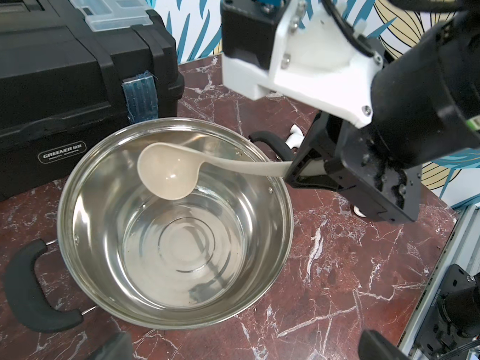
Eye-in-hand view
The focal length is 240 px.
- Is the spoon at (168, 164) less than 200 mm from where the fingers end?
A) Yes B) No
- B
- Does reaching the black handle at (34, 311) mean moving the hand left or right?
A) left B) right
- A
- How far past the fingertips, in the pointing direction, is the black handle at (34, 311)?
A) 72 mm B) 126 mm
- A
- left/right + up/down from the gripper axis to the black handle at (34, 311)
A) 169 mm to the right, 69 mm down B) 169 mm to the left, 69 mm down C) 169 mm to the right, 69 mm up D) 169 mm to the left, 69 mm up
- B
